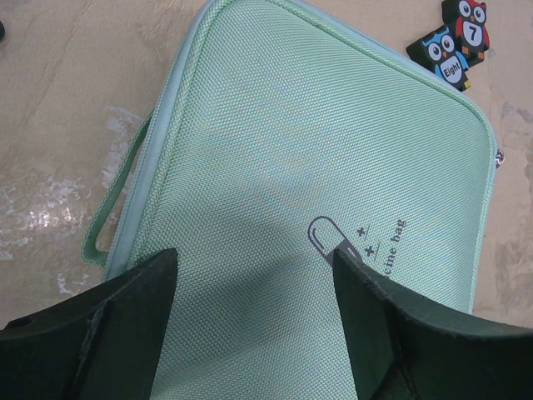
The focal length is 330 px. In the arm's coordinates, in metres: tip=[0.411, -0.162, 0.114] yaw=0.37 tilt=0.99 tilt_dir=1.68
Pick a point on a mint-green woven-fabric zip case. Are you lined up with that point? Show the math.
Mint-green woven-fabric zip case: at (298, 139)
Spot straight below the gripper: (250, 255)
Gap right in the picture ≈ 0.025 m
Gap up in the picture ≈ 0.058 m
Picture right, in the arm's axes = (cos(yaw), sin(yaw)) = (cos(0.37), sin(0.37)) = (0.932, 0.362)
Picture up, in the arm's axes = (-sin(yaw), cos(yaw)) = (-0.362, 0.932)
Move = gap right * picture right + gap up * picture up = 0.025 * (0.932, 0.362) + 0.058 * (-0.362, 0.932) = (0.002, 0.063) m
Target = tip + move = (0.411, -0.162) + (0.002, 0.063) = (0.413, -0.099) m
Length of the move = sqrt(0.002^2 + 0.063^2) = 0.063 m
Lined up (within 0.02 m)? 0.063 >= 0.02, so no
